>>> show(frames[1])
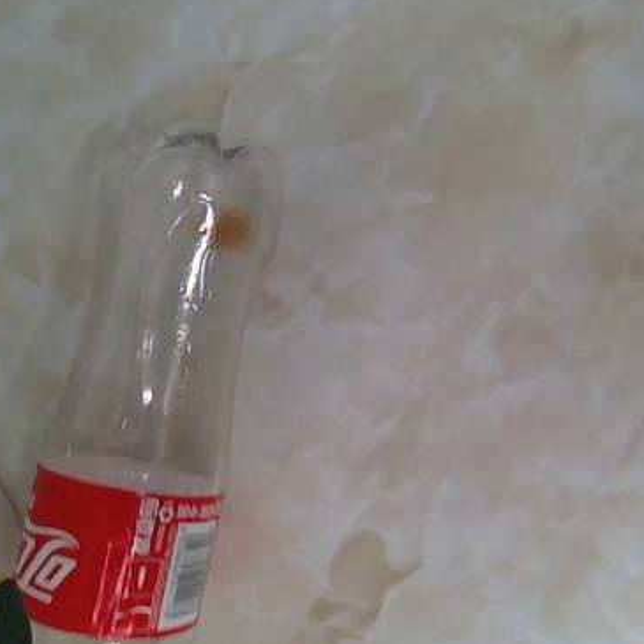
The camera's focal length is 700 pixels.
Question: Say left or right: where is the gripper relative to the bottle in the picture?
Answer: right

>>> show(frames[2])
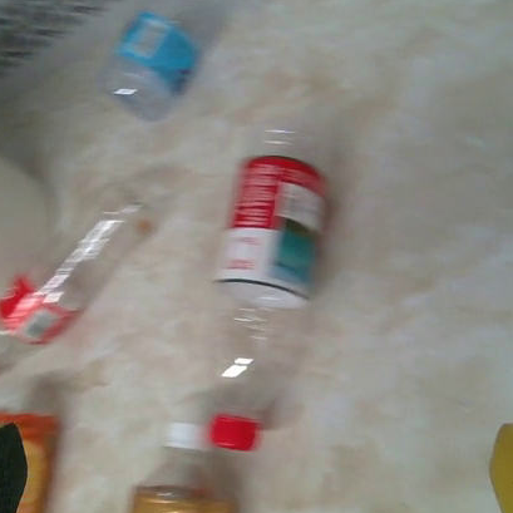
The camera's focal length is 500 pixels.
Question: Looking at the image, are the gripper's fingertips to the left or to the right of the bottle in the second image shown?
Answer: right

